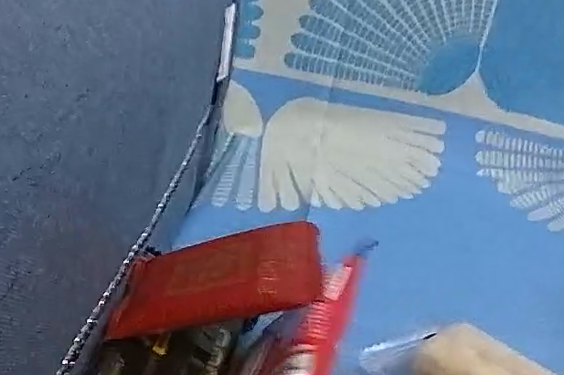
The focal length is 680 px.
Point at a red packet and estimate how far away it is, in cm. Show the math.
Location: (255, 272)
Opposite edges: (120, 303), (319, 258)
Size in the image = sqrt((319 - 120)**2 + (303 - 258)**2) = 204 px
Actual size ~ 7.9 cm
Depth = focal length * actual size / size in the image = 680 * 7.9 / 204 = 26.3 cm
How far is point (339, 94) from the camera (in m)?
0.498
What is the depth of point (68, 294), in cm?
19.3
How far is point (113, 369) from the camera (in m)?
0.228
